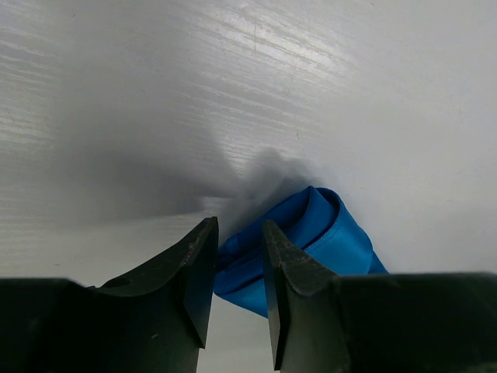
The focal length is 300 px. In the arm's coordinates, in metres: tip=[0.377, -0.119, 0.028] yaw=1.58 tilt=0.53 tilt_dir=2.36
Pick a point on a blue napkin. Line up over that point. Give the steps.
Blue napkin: pixel (314, 219)
Going straight down, the gripper lands at: (228, 207)
Error right in the image: about 0.032 m
Error up in the image: about 0.005 m (measured in the arm's xy plane; from this camera angle, the point appears below the landing spot)
Image right, in the arm's axes = (cos(yaw), sin(yaw)) = (cos(1.58), sin(1.58)) = (-0.009, 1.000)
Image up, in the arm's axes = (-sin(yaw), cos(yaw)) = (-1.000, -0.009)
Move = error right * image right + error up * image up = 0.032 * (-0.009, 1.000) + 0.005 * (-1.000, -0.009) = (-0.005, 0.032) m
New position = tip + move = (0.377, -0.119) + (-0.005, 0.032) = (0.372, -0.087) m
Distance to move = sqrt((-0.005)^2 + 0.032^2) = 0.032 m
Lined up to begin with (within 0.02 m)? 0.032 >= 0.02, so no
